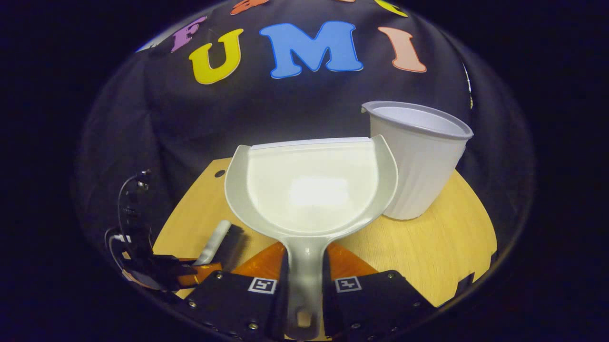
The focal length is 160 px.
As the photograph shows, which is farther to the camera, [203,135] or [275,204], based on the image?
[203,135]

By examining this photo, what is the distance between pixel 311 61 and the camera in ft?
1.42

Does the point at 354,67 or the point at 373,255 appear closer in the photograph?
the point at 373,255

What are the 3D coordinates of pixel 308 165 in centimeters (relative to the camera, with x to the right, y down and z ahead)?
(0.3, -1.2, 17.8)

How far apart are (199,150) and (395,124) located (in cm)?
79.5

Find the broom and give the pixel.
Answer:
[221,239]

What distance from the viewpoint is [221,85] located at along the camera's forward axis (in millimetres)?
464

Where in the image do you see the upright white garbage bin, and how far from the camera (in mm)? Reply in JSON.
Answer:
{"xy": [418, 157], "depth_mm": 187}

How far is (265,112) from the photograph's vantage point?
0.57 m

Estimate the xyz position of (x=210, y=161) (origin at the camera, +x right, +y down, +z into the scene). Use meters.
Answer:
(-0.492, -0.079, 0.671)

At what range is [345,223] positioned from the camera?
0.14 metres

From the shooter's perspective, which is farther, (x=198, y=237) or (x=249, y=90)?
(x=249, y=90)

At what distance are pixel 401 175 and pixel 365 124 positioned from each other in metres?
0.49

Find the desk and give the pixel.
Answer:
(442,246)

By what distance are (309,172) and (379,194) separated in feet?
0.27

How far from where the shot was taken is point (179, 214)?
36.4cm

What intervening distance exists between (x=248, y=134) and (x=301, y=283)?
67.1 centimetres

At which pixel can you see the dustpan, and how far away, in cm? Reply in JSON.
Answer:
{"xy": [312, 190], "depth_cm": 16.5}

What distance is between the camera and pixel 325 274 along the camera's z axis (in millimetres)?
79

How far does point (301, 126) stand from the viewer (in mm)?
624

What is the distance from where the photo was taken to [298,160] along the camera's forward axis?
0.593 feet
